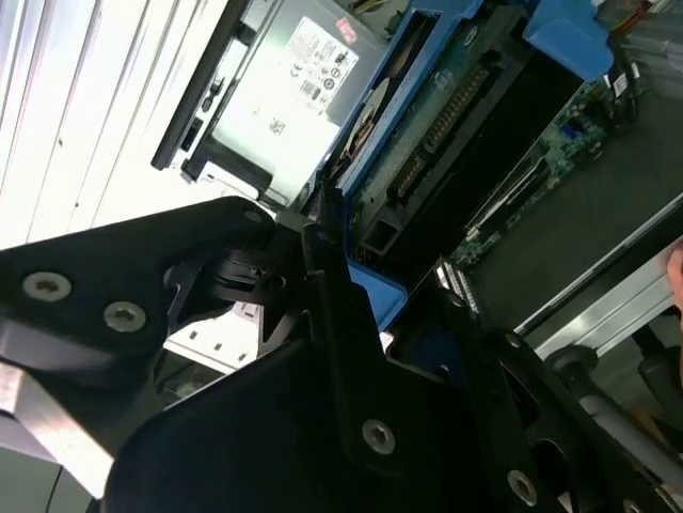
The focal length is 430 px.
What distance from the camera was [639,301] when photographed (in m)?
0.58

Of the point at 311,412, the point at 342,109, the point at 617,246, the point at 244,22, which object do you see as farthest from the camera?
the point at 617,246

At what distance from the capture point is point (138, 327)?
0.07m

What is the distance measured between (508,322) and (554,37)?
350mm

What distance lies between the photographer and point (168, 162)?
0.30 meters

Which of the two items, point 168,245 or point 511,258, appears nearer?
point 168,245

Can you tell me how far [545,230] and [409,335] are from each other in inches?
14.60

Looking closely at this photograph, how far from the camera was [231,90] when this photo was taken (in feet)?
0.92

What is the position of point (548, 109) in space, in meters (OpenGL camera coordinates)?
(0.052, 0.036, -0.104)

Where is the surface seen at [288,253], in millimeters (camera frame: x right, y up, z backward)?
(-13, 0, -113)

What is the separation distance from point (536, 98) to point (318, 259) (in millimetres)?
66

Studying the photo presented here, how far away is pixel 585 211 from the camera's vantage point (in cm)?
40.2

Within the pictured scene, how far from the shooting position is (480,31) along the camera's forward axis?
0.11 metres

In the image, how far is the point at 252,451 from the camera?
6.0cm

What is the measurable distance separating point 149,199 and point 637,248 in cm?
49.8

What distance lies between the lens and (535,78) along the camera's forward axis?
10.1 cm

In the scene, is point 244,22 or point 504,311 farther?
point 504,311

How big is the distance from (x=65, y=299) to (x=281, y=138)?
252 millimetres

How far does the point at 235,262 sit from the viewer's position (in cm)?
10.4

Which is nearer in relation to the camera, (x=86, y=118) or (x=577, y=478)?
(x=577, y=478)

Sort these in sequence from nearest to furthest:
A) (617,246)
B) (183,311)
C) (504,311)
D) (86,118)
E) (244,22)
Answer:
1. (183,311)
2. (244,22)
3. (617,246)
4. (504,311)
5. (86,118)

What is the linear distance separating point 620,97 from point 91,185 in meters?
0.55

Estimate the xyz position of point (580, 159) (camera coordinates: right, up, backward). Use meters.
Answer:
(0.256, 0.101, -0.447)
